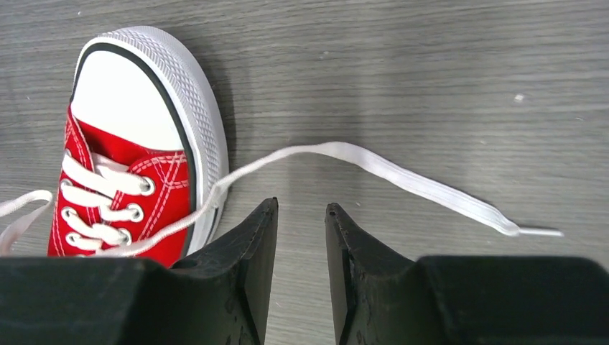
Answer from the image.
the shoe at x=144, y=163 z-depth ... 15.3 centimeters
the shoe at x=144, y=163 width (real) ... 8.3 centimeters
